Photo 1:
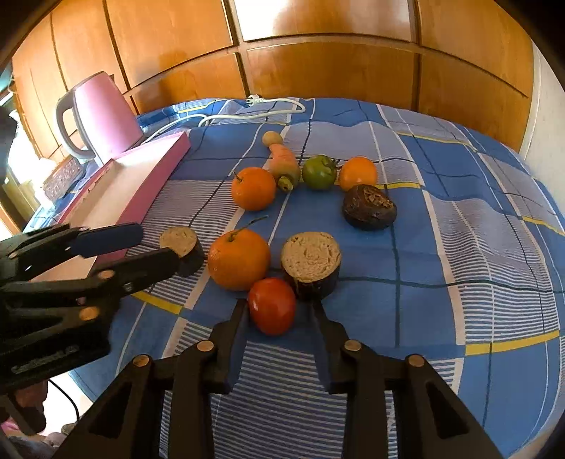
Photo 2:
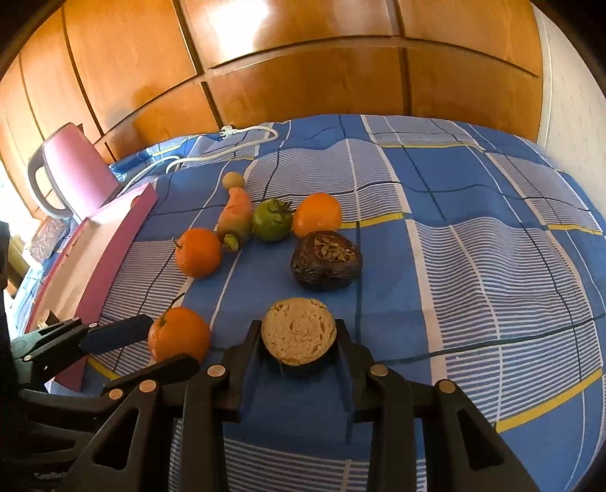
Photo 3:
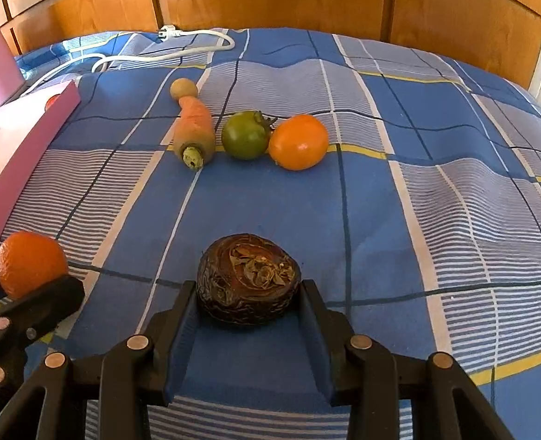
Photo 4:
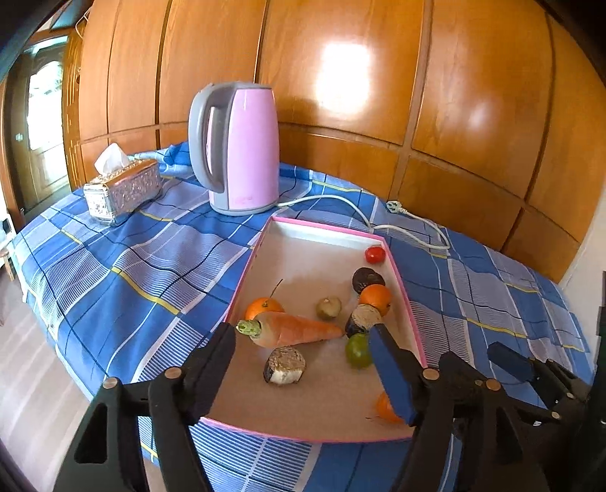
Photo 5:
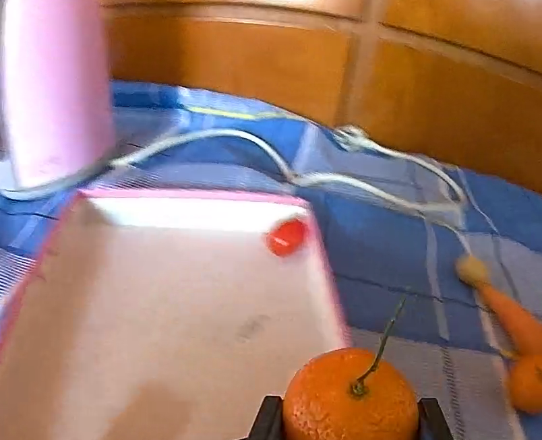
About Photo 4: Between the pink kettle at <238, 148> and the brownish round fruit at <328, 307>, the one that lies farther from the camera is the pink kettle.
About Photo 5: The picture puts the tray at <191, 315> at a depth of 245 millimeters.
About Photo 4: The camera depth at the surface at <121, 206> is 362 millimeters.
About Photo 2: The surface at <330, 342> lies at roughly 94 millimeters from the camera.
